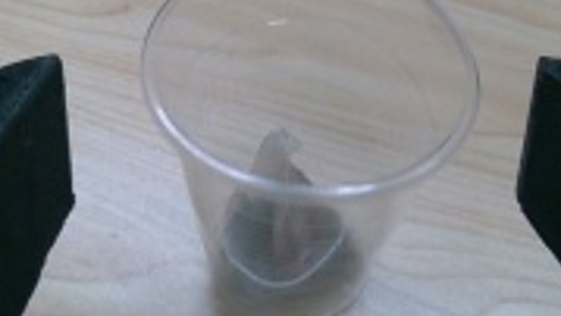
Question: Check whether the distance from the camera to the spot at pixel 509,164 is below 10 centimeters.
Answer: No.

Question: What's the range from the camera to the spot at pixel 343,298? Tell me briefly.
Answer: 20.6 centimeters from the camera.

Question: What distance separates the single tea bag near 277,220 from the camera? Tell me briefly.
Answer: 14.0 centimeters, roughly.

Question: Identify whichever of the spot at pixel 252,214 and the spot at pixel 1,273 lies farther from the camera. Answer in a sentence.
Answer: I'd go with the spot at pixel 252,214.

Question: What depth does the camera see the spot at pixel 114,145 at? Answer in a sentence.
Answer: It's roughly 24.1 centimeters from the lens.

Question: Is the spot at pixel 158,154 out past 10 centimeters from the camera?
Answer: Yes.

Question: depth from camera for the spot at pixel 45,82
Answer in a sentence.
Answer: The camera is 8.9 centimeters from the spot at pixel 45,82.

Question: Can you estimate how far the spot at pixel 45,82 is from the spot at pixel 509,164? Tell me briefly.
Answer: About 19.2 centimeters, straight-line.

